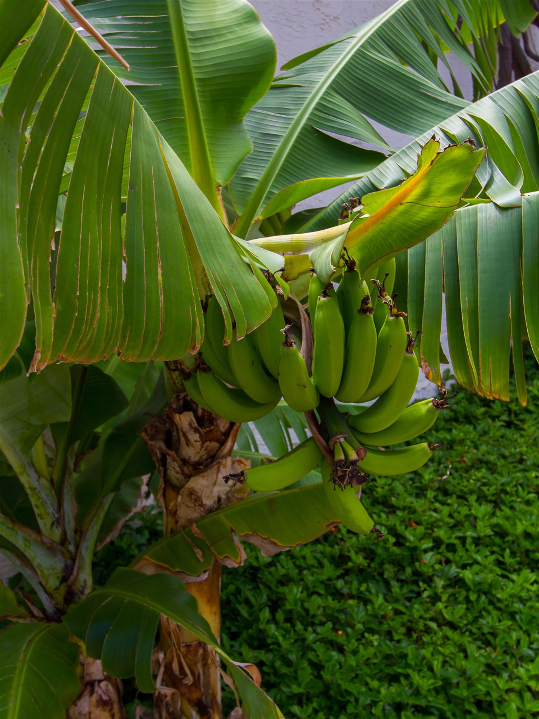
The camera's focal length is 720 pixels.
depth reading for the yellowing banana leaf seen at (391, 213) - 99.6 centimeters
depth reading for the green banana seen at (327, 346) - 98.2 centimeters
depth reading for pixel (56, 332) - 83.1 centimeters
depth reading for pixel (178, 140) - 129.1 centimeters
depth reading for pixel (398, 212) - 99.0 centimeters
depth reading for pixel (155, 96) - 127.4 centimeters
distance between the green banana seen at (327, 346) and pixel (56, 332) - 35.8 centimeters
